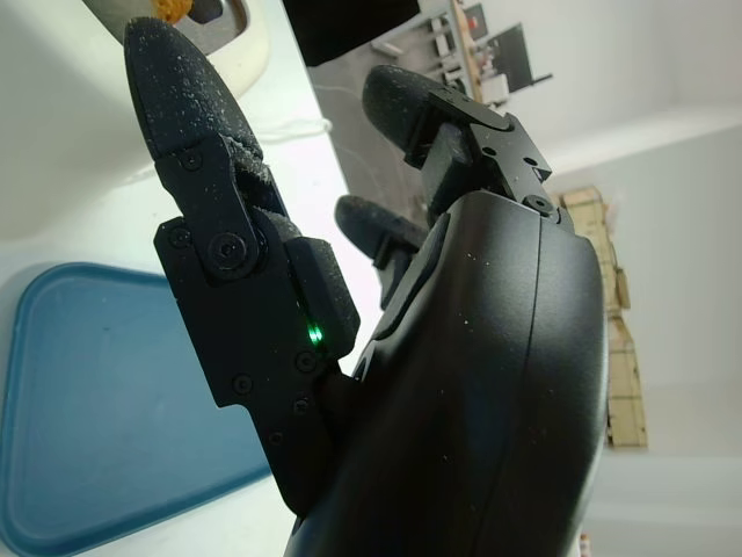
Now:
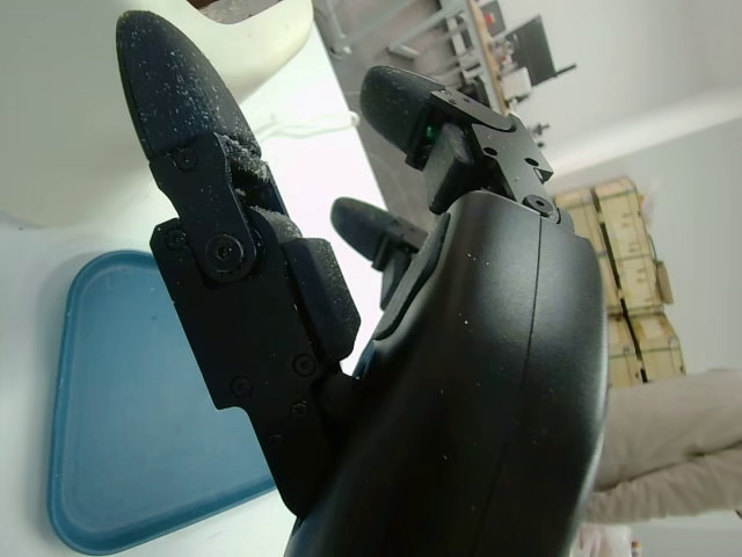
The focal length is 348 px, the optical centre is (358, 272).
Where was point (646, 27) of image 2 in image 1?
[621, 42]
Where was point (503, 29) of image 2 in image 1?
[485, 34]
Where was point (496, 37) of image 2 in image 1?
[478, 42]
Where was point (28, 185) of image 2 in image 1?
out of view
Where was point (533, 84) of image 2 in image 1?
[511, 90]
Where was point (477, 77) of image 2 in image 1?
[458, 79]
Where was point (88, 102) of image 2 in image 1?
[37, 131]
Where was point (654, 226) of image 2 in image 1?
[616, 235]
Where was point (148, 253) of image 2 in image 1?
[103, 263]
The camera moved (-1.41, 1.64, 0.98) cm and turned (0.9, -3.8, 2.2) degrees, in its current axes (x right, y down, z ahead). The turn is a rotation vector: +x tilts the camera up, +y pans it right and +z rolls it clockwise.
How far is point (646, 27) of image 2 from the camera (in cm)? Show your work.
In image 1: (621, 42)
Lens distortion: too large to triangulate
Estimated depth ≈ 258.2 cm
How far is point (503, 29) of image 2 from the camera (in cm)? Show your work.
In image 1: (485, 34)
Lens distortion: small
Corrected for the turn = (485, 34) rotated by (-0.9, 3.8, -2.2) degrees = (501, 31)
Parallax in x = 501 - 503 = -2 px, too small to triangulate
Estimated depth ≈ 314.6 cm
